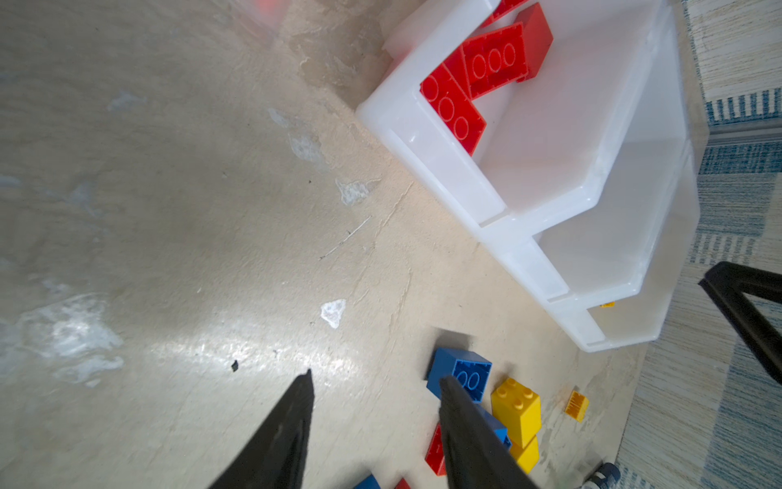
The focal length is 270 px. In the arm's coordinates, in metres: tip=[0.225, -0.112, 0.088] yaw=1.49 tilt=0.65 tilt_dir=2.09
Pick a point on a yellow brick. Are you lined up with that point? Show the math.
Yellow brick: pixel (514, 399)
Spot straight below the gripper: (300, 316)
Gap right in the picture ≈ 0.196 m
Gap up in the picture ≈ -0.114 m
Picture right, in the arm's axes = (cos(yaw), sin(yaw)) = (cos(1.49), sin(1.49)) = (0.081, 0.997)
Picture up, in the arm's axes = (-sin(yaw), cos(yaw)) = (-0.997, 0.081)
Move = gap right * picture right + gap up * picture up = 0.196 * (0.081, 0.997) + (-0.114) * (-0.997, 0.081) = (0.130, 0.186) m
Goal = tip + move = (0.225, -0.112) + (0.130, 0.186) = (0.355, 0.074) m
Distance to move = sqrt(0.130^2 + 0.186^2) = 0.227 m
Lined up (within 0.02 m)? 0.227 >= 0.02, so no
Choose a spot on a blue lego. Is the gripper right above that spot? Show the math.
Blue lego: pixel (462, 364)
Spot straight below the gripper: (300, 316)
Gap right in the picture ≈ 0.121 m
Gap up in the picture ≈ -0.056 m
Picture right, in the arm's axes = (cos(yaw), sin(yaw)) = (cos(1.49), sin(1.49)) = (0.081, 0.997)
Picture up, in the arm's axes = (-sin(yaw), cos(yaw)) = (-0.997, 0.081)
Move = gap right * picture right + gap up * picture up = 0.121 * (0.081, 0.997) + (-0.056) * (-0.997, 0.081) = (0.066, 0.116) m
Goal = tip + move = (0.225, -0.112) + (0.066, 0.116) = (0.291, 0.004) m
Distance to move = sqrt(0.066^2 + 0.116^2) = 0.133 m
Lined up (within 0.02 m)? 0.133 >= 0.02, so no
